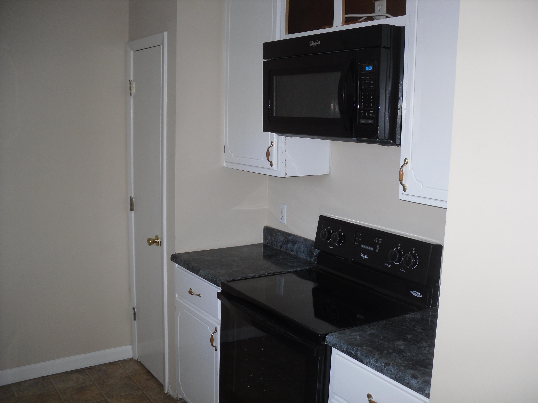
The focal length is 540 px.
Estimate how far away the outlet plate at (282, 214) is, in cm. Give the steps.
Endpoints: (282, 203), (282, 223)
True size ≈ 11.6 cm
Size in the image = 223 - 203 = 20 px
Depth = focal length × true size / size in the image = 540 × 11.6 / 20 = 313.2 cm
